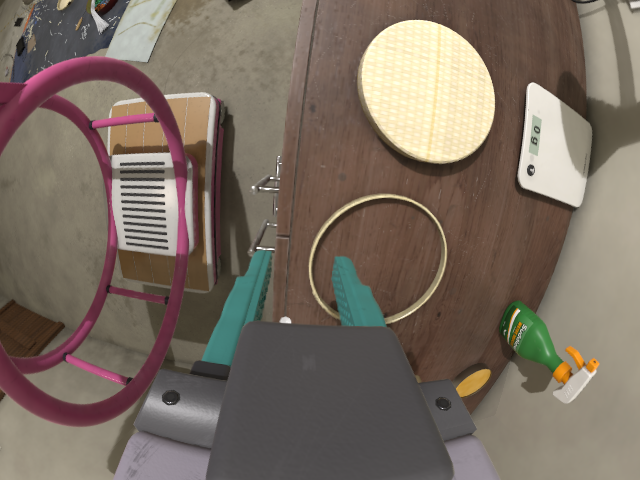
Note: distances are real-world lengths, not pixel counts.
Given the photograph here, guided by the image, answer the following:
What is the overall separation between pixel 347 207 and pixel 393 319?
0.614 ft

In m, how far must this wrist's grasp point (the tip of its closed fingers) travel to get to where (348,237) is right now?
0.166

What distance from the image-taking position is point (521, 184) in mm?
296

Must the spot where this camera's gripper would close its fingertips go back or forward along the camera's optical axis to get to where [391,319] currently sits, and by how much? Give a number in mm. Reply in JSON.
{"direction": "forward", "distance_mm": 199}

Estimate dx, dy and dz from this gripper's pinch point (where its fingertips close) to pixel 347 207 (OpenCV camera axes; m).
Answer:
(0.044, -0.054, 0.132)

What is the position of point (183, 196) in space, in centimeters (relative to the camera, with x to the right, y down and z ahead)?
(-45.9, -14.6, 78.1)

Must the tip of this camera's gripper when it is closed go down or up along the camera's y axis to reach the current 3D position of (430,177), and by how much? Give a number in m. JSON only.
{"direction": "up", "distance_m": 0.096}

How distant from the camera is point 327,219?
0.316m

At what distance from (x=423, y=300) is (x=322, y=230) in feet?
0.619

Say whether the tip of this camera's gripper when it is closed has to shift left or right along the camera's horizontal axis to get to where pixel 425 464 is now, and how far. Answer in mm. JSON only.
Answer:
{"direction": "right", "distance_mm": 24}

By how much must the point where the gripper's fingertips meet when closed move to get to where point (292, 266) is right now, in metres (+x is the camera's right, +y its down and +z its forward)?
(-0.024, 0.018, 0.167)

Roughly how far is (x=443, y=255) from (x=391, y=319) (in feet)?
0.400

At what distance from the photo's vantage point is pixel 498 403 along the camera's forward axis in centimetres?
45.4

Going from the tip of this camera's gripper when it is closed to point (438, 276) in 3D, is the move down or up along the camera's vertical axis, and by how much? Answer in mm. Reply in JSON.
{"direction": "down", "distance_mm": 37}

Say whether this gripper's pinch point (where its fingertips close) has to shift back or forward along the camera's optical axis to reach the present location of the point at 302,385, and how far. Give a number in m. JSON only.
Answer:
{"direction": "back", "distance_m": 0.133}

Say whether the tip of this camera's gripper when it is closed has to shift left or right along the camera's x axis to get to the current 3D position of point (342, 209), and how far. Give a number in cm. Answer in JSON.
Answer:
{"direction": "right", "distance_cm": 3.8}

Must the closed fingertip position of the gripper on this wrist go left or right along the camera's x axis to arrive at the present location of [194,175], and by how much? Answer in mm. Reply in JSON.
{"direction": "left", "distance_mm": 417}

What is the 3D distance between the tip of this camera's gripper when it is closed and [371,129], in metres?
0.198

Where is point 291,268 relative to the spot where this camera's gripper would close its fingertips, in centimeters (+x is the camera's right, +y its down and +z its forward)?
(-2.6, 2.1, 16.8)

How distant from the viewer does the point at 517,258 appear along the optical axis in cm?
35.9
